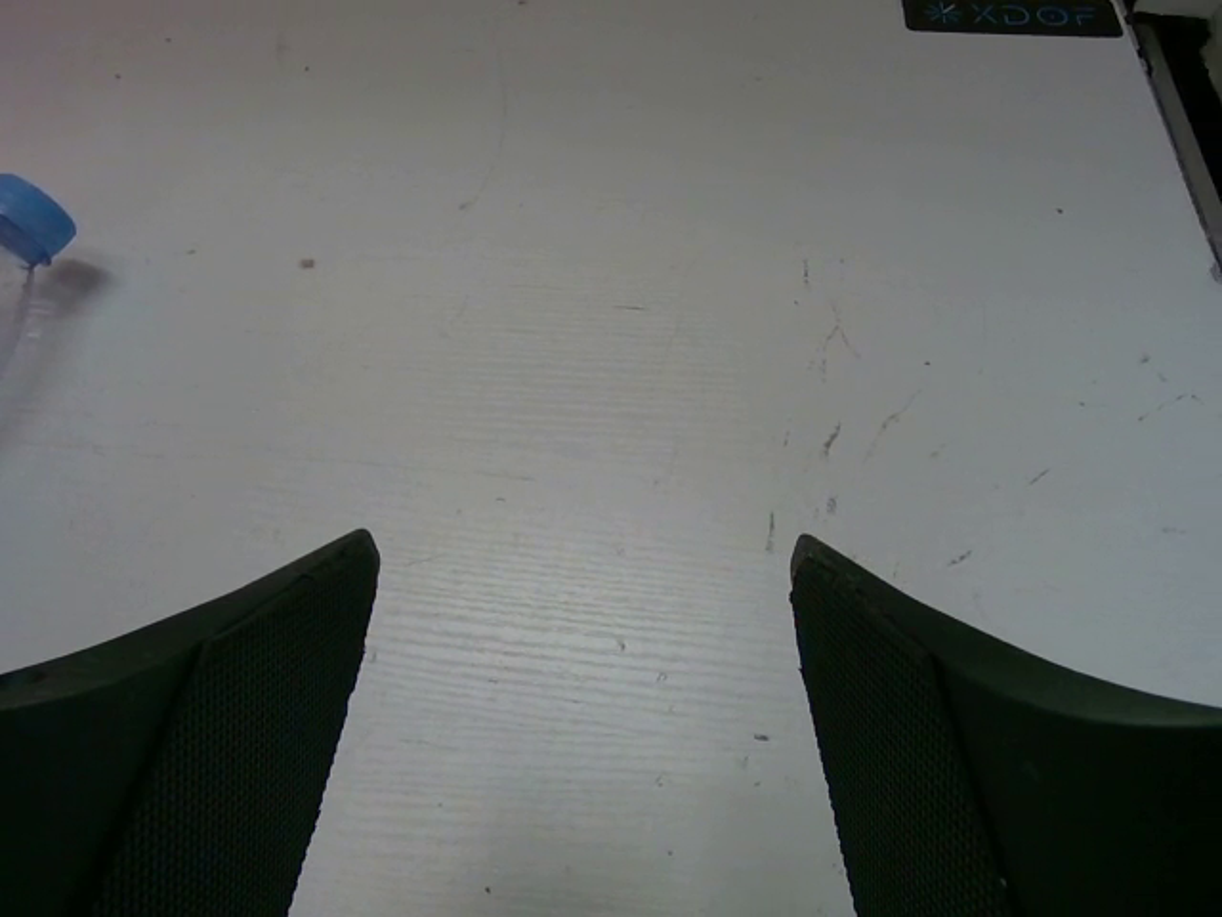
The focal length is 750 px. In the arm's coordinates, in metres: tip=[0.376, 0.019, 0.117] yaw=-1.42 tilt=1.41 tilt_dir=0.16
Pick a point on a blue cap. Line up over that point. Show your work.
Blue cap: at (35, 228)
Where the gripper would land: (605, 682)
Gap right in the picture ≈ -0.226 m
Gap up in the picture ≈ 0.165 m
Picture right, in the arm's axes = (cos(yaw), sin(yaw)) = (cos(-1.42), sin(-1.42)) = (0.150, -0.989)
Picture up, in the arm's axes = (-sin(yaw), cos(yaw)) = (0.989, 0.150)
Move = gap right × picture right + gap up × picture up = -0.226 × (0.150, -0.989) + 0.165 × (0.989, 0.150) = (0.129, 0.248) m
Target = tip + move = (0.376, 0.019) + (0.129, 0.248) = (0.505, 0.267) m
Length of the move = √(0.129² + 0.248²) = 0.280 m
Lined up before the move (within 0.02 m)? 0.280 ≥ 0.02, so no
